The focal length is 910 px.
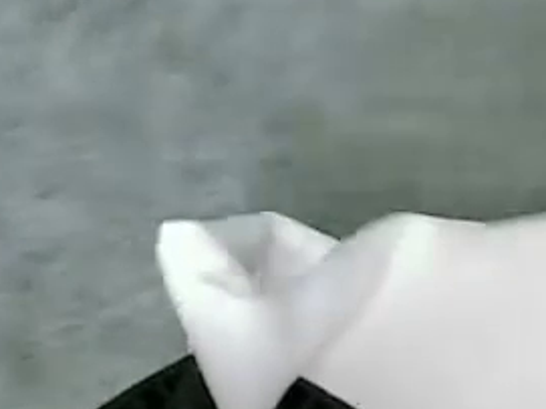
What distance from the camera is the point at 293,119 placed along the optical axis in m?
0.159

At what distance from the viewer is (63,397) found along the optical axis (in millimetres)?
160

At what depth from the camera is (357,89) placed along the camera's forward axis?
0.161 metres

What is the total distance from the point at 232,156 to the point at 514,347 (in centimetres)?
6.6

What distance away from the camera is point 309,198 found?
163 mm

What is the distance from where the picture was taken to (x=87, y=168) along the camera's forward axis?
0.152 metres

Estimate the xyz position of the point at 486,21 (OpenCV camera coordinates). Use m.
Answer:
(0.038, -0.032, 0.164)

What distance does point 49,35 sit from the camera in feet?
0.481

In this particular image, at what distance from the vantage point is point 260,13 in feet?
0.504

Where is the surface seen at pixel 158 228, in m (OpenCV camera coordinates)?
(-0.020, 0.004, 0.157)

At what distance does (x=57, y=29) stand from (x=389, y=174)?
0.206ft

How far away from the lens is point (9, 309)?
0.155m

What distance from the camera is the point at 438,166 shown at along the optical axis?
16.8 centimetres

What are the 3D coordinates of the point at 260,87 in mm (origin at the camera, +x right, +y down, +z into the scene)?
(-2, -20, 156)

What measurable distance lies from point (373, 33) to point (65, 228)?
0.204 ft

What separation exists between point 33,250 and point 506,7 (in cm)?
9.3
